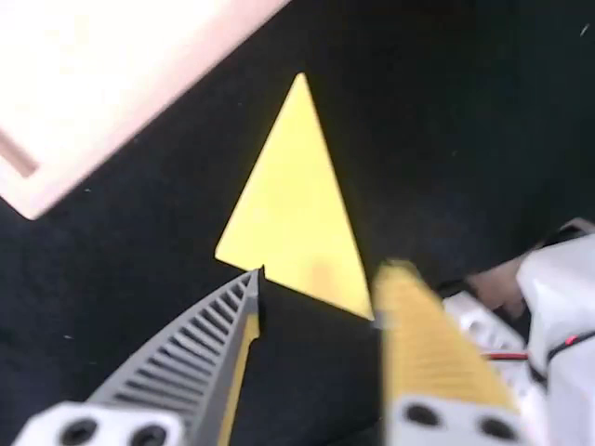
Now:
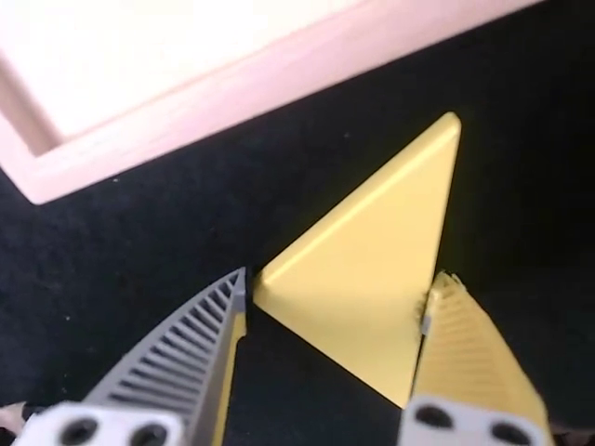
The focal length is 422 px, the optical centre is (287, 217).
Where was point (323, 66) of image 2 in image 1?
[207, 64]
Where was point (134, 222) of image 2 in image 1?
[108, 222]
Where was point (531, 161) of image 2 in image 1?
[360, 88]
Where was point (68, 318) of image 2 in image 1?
[67, 335]
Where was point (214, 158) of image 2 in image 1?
[154, 150]
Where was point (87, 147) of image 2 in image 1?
[61, 166]
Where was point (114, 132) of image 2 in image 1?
[79, 149]
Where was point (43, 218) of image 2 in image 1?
[35, 243]
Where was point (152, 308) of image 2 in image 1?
[140, 297]
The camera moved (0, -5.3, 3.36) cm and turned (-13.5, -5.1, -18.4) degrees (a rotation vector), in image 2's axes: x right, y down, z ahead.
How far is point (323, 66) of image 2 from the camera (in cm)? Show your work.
Match in image 1: (207, 64)
Lens distortion: small
With the camera's turn undone = (207, 64) rotated by (13.5, 5.1, 18.4) degrees = (313, -72)
Parallax in y = -72 − 66 = -138 px
Pixels from centre = -72 − 217 = -289 px
Depth = (focal length × move down − pixels from centre × move ahead) / parallax = (422 × (-5.3) − (-289) × 3.36) / (-138) = (-2236.6 − (-971.04)) / (-138) = -1265.56 / (-138) = 9.2 cm
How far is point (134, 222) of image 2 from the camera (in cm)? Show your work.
Match in image 1: (108, 222)
Lens distortion: small
With the camera's turn undone = (108, 222) rotated by (13.5, 5.1, 18.4) degrees = (168, 72)
Parallax in y = 72 − 222 = -150 px
Pixels from centre = 72 − 217 = -145 px
Depth = (focal length × move down − pixels from centre × move ahead) / parallax = (422 × (-5.3) − (-145) × 3.36) / (-150) = (-2236.6 − (-487.2)) / (-150) = -1749.4 / (-150) = 11.7 cm
